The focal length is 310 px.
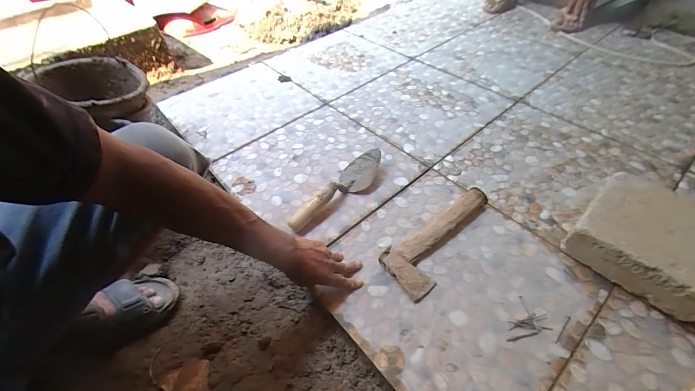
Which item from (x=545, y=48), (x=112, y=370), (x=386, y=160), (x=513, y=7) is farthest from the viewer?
(x=513, y=7)

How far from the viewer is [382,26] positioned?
1291 millimetres

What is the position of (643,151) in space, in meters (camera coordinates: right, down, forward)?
(0.722, -0.106, 0.747)

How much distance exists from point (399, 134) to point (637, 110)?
671mm

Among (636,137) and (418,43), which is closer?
(636,137)

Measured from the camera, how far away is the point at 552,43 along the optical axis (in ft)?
3.78

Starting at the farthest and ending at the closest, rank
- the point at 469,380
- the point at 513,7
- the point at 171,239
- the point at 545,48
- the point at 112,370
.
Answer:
the point at 513,7
the point at 545,48
the point at 171,239
the point at 112,370
the point at 469,380

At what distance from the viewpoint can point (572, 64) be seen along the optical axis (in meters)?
1.03

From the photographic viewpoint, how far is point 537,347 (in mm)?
473

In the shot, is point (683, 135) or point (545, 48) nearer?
point (683, 135)

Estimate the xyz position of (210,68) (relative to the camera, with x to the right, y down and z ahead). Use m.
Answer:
(-0.622, -0.577, 1.391)

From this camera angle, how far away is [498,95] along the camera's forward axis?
93.4cm

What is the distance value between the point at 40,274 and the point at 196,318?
0.28 meters

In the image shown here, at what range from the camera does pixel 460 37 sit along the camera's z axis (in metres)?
1.22

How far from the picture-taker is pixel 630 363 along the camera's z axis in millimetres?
456

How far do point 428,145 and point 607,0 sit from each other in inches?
50.79

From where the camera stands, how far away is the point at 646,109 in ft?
2.79

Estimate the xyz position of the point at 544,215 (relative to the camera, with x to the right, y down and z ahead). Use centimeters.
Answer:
(41.1, 4.1, 63.7)

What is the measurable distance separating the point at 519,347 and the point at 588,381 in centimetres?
9.3

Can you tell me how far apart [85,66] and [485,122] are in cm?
105.2

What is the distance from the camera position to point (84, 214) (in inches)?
13.61

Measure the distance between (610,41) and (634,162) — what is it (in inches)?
27.21

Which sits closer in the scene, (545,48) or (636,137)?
(636,137)
